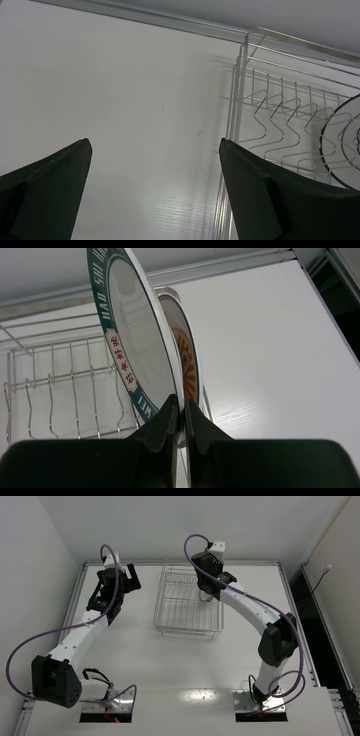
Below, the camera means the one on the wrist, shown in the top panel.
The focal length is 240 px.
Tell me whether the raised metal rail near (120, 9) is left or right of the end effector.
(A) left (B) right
(A) left
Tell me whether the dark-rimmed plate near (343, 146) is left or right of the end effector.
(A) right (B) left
(A) right
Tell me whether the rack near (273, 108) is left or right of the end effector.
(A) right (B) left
(A) right
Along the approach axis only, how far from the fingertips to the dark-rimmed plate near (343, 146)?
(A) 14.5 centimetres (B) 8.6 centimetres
(A) 14.5 centimetres
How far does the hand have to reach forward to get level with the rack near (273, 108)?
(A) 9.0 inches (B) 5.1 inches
(A) 9.0 inches
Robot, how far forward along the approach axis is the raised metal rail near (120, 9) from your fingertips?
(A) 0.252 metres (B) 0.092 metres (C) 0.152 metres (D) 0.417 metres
(D) 0.417 metres
